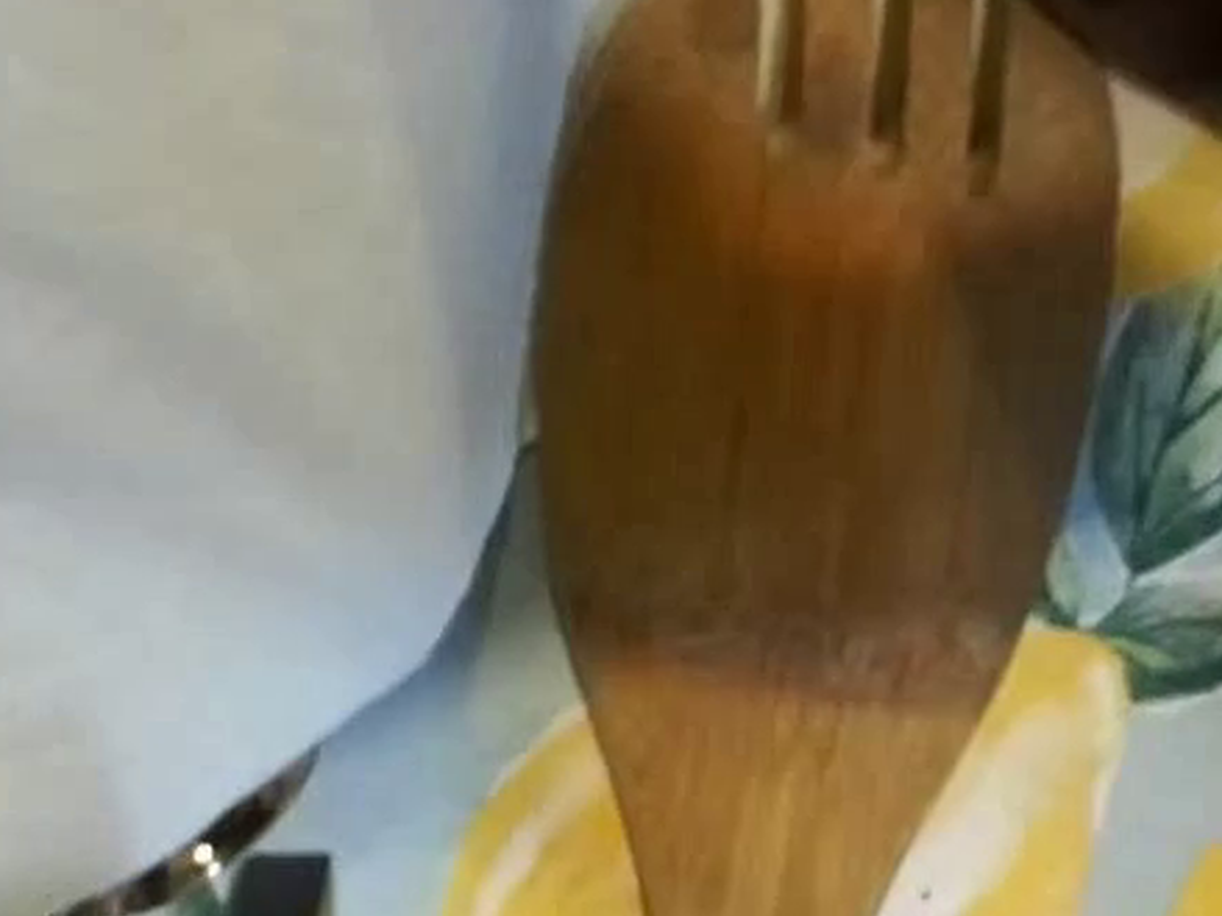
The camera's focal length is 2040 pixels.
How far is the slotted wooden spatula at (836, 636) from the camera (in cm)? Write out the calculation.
Real span ≈ 5.2 cm
Edge pixels: (551, 586), (1006, 666)
Span in pixels = √((1006 - 551)² + (666 - 586)²) = 462 px
Depth = focal length · real span / span in pixels = 2040 · 5.2 / 462 = 23.0 cm
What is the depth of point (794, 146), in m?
0.203
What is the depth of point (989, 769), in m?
0.241
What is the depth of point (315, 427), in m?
0.171
